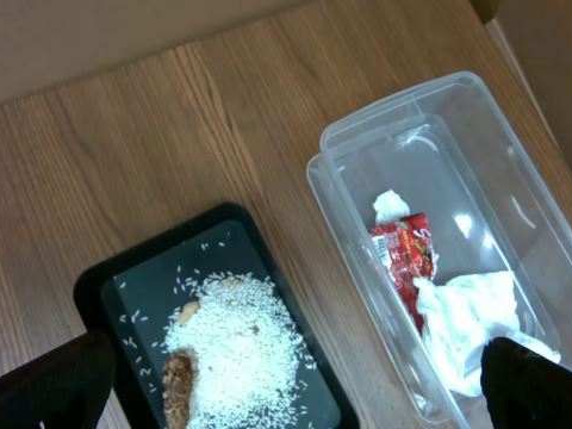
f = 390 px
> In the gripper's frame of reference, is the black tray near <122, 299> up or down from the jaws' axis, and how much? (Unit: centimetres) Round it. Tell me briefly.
It's 18 cm down in the gripper's frame.
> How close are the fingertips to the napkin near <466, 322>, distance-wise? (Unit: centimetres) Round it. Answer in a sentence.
Distance from the claw tips to the napkin near <466, 322> is estimated at 36 cm.
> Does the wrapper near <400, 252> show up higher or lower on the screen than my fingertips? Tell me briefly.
The wrapper near <400, 252> is higher in the picture.
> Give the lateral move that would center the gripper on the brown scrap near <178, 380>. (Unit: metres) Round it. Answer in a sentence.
The side offset from the fingertips to the brown scrap near <178, 380> works out to 0.12 m to the left.
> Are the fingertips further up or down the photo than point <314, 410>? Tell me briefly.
The fingertips are further up in the photo.
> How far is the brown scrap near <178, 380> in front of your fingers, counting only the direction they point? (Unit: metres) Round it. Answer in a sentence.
Measured along the approach axis, the fingertips are short of the brown scrap near <178, 380> by 0.19 m.
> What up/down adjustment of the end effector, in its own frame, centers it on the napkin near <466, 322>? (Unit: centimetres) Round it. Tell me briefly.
You'd move 21 cm down.
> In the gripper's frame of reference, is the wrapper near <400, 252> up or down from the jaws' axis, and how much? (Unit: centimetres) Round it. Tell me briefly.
It's 14 cm down.
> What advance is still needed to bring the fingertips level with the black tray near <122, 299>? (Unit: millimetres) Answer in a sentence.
The forward distance from the fingertips along the tool axis to the black tray near <122, 299> is 250 mm.
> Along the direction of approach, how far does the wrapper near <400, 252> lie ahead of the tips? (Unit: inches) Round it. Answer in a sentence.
Ignoring sideways offset, the wrapper near <400, 252> is ahead of the fingertips along the tool axis by 11 in.
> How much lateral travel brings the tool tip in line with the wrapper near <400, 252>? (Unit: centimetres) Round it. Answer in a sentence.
Relative to the jaws, the side-to-side position of the wrapper near <400, 252> is 10 cm to the right.
